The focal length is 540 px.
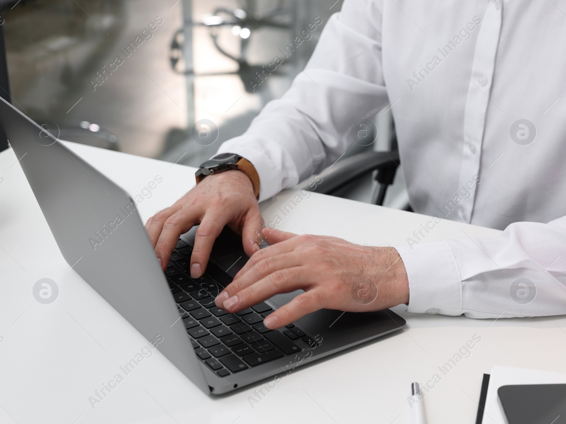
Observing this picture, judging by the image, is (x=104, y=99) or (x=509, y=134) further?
(x=104, y=99)

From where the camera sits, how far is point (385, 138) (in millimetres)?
3053

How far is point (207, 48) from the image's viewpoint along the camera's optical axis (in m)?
3.20

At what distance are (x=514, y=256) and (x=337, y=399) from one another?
0.35 m

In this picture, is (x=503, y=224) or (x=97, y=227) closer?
(x=97, y=227)

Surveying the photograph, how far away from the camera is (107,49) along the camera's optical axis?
2.81 metres

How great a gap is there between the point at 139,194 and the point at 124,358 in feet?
1.58

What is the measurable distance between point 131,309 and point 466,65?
0.88m

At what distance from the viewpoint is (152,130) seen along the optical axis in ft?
10.1

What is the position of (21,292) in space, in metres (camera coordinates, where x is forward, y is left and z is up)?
(0.78, 0.38, -0.12)

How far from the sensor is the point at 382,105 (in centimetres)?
143

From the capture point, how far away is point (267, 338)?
2.18 feet

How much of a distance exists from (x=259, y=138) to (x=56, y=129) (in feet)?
6.03

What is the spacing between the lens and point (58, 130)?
2.67 meters

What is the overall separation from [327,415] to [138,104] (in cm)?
272

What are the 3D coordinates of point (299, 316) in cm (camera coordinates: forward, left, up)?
(67, -2, -13)

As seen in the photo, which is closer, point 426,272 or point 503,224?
point 426,272

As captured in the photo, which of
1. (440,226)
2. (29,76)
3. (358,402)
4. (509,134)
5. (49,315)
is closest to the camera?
(358,402)

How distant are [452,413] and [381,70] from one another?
994 millimetres

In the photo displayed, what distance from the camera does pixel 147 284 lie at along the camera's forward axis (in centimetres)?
55

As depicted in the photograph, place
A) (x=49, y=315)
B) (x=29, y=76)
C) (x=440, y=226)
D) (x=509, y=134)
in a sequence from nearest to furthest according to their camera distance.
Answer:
(x=49, y=315), (x=440, y=226), (x=509, y=134), (x=29, y=76)

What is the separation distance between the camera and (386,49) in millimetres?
1293

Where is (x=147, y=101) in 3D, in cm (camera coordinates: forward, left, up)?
(306, 77, 63)
